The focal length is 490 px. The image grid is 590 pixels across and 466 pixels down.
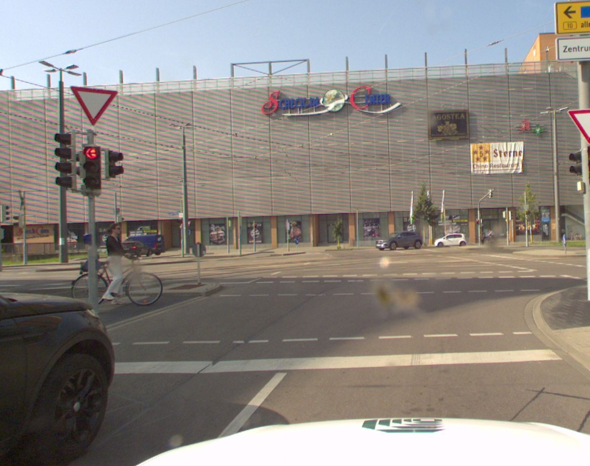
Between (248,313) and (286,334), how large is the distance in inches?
87.4

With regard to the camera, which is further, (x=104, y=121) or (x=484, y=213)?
(x=484, y=213)

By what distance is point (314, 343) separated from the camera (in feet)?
23.0

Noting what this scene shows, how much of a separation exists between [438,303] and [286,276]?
7.94 meters

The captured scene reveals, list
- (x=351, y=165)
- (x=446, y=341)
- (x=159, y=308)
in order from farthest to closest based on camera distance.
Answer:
(x=351, y=165) → (x=159, y=308) → (x=446, y=341)

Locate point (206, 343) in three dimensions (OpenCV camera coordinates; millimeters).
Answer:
(-1174, 1534, 7286)

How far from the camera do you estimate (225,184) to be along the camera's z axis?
229 feet

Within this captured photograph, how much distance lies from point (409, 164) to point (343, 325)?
57.9m

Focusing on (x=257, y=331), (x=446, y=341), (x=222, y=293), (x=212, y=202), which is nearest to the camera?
(x=446, y=341)

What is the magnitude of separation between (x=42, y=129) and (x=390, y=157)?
172ft

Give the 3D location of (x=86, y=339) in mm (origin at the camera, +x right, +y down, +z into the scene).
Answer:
(-1470, 767, 3965)

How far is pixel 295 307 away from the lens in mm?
10388

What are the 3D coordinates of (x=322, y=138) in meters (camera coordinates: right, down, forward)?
(4.26, -13.54, 71.35)

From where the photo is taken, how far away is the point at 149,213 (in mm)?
73355

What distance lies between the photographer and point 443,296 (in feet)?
36.1

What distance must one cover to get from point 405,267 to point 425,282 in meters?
5.53

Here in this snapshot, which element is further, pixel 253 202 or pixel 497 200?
pixel 253 202

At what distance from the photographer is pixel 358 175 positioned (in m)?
65.0

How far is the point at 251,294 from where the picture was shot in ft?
41.4

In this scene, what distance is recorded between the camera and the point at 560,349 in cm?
570

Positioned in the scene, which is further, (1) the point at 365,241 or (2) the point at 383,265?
(1) the point at 365,241

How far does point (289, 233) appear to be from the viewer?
58656 mm

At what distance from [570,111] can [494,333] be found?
5408 mm
